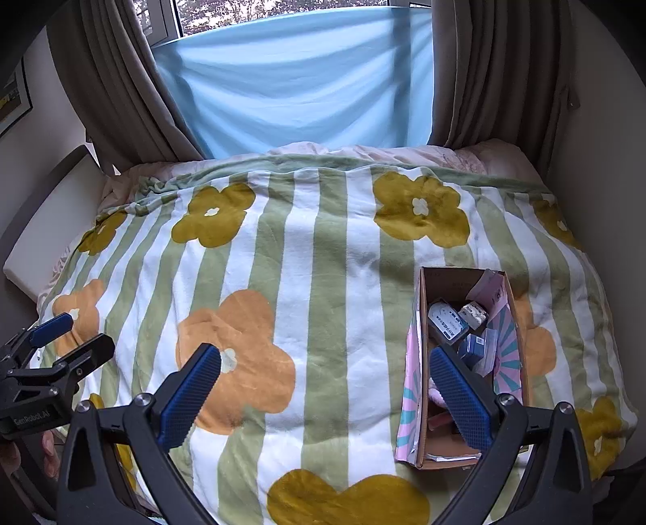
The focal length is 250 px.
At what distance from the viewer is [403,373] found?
0.387 meters

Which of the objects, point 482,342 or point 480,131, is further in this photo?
point 480,131

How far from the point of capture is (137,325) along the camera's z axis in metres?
0.462

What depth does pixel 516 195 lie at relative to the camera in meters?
0.579

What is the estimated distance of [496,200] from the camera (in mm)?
564

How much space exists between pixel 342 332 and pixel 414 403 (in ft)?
0.610

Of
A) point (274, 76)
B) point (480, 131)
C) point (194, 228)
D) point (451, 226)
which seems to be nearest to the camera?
point (451, 226)

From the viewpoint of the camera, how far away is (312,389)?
389 millimetres

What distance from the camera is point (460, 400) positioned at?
0.246 ft

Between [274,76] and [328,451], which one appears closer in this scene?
[328,451]

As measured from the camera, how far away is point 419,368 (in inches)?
12.33

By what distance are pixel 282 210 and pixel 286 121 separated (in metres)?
0.573

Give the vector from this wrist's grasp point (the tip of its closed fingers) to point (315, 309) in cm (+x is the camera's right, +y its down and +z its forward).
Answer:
(-1.7, 2.9, 34.7)

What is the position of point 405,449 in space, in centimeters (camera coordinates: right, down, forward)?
(12.3, 26.0, 28.9)

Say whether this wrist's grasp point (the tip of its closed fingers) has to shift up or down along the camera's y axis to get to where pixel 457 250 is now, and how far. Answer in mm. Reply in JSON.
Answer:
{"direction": "up", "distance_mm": 91}

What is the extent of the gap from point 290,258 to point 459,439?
1.583ft

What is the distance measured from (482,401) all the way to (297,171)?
0.705 metres

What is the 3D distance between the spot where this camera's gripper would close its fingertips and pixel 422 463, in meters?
0.252

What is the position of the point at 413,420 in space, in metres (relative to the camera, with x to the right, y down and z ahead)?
(0.130, 0.209, 0.298)

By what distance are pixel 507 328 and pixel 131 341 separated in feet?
2.532

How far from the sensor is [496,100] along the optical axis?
54.1cm

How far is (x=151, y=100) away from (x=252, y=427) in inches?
43.27

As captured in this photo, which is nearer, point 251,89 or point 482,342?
point 482,342

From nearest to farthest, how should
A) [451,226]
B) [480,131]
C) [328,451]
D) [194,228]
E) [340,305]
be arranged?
[328,451], [340,305], [451,226], [194,228], [480,131]

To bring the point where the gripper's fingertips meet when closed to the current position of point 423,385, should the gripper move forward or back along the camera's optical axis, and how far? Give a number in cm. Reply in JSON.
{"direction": "forward", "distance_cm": 15.4}

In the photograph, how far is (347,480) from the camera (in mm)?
268

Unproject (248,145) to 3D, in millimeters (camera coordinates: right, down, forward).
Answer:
(-338, -595, 982)
